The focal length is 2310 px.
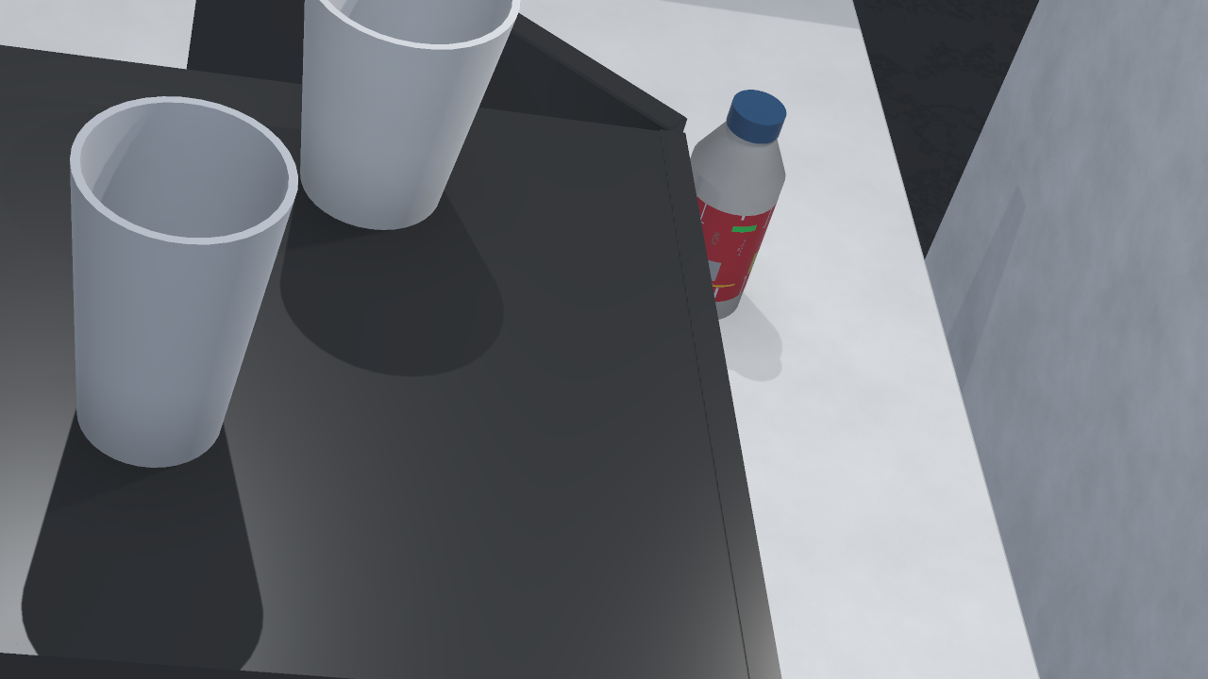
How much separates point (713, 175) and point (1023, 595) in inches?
19.20

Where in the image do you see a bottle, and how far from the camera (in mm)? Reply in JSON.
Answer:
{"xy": [738, 190], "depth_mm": 1243}

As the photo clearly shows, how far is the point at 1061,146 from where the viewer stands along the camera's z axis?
1.603 metres

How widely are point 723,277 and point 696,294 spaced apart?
38.8 cm

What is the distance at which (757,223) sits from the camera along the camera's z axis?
126.3 cm

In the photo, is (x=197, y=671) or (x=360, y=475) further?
(x=360, y=475)

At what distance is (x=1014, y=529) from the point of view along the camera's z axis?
161.2 cm

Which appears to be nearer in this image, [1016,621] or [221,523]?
[221,523]

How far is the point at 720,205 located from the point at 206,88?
15.67 inches

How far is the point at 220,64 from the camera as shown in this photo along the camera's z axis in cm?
111.7

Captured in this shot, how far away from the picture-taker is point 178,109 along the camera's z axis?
2.420 ft

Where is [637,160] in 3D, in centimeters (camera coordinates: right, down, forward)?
(1.4, -7.4, 95.2)

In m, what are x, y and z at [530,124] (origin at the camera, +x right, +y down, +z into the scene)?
(-0.030, -0.089, 0.953)

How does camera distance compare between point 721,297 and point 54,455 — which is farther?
point 721,297

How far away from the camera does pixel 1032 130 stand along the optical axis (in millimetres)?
1654

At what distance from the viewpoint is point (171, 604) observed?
2.402ft

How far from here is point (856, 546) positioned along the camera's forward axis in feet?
3.959

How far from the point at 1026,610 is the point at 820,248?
350 millimetres
